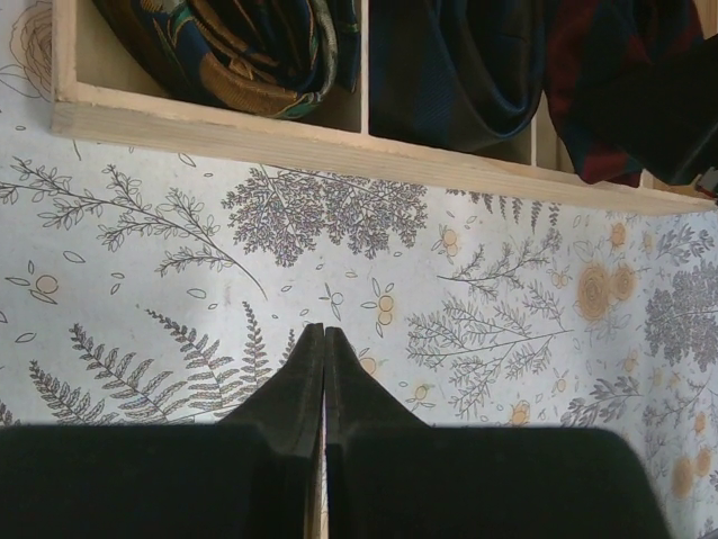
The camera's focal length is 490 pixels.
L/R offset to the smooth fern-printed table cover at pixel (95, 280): 9.5cm left
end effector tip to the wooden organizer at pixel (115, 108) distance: 9.8cm
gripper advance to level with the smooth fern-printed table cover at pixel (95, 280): 4.1cm
